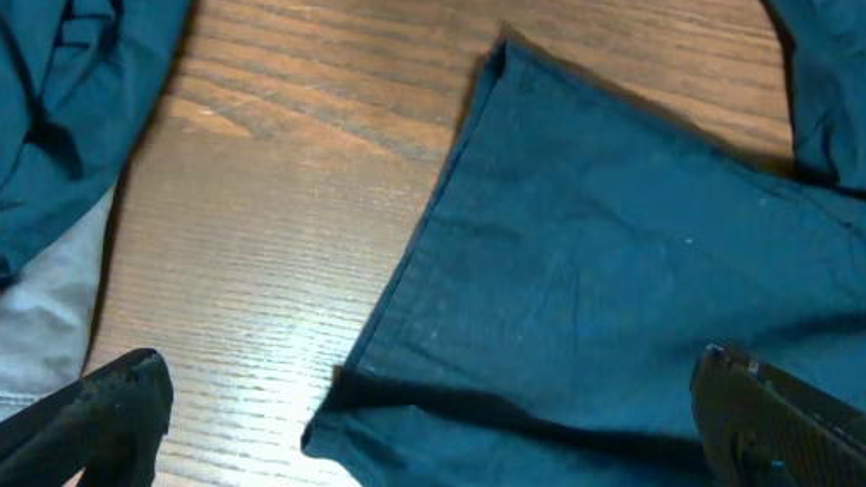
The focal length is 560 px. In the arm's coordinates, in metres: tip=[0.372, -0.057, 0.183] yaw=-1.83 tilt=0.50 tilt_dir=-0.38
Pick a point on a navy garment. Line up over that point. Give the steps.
Navy garment: pixel (613, 249)
Going straight down, the gripper lands at: (406, 259)
Error right in the picture: about 0.108 m
Error up in the picture: about 0.006 m
Picture right, in the arm's axes = (cos(yaw), sin(yaw)) = (cos(-1.83), sin(-1.83)) = (-0.256, -0.967)
Picture up, in the arm's axes = (-sin(yaw), cos(yaw)) = (0.967, -0.256)
Move = error right * picture right + error up * picture up = 0.108 * (-0.256, -0.967) + 0.006 * (0.967, -0.256) = (-0.022, -0.106) m
Target = tip + move = (0.372, -0.057) + (-0.022, -0.106) = (0.350, -0.163) m
Distance to move = sqrt((-0.022)^2 + (-0.106)^2) = 0.108 m
Already lined up (within 0.02 m)? 0.108 >= 0.02, so no
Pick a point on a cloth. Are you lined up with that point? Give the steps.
Cloth: pixel (35, 333)
Going straight down, the gripper lands at: (406, 259)
Error right in the picture: about -0.167 m
Error up in the picture: about -0.032 m
Picture right, in the arm's axes = (cos(yaw), sin(yaw)) = (cos(-1.83), sin(-1.83)) = (-0.256, -0.967)
Picture up, in the arm's axes = (-sin(yaw), cos(yaw)) = (0.967, -0.256)
Move = error right * picture right + error up * picture up = -0.167 * (-0.256, -0.967) + (-0.032) * (0.967, -0.256) = (0.012, 0.170) m
Target = tip + move = (0.372, -0.057) + (0.012, 0.170) = (0.384, 0.113) m
Distance to move = sqrt(0.012^2 + 0.170^2) = 0.170 m
Lined up (within 0.02 m)? 0.170 >= 0.02, so no
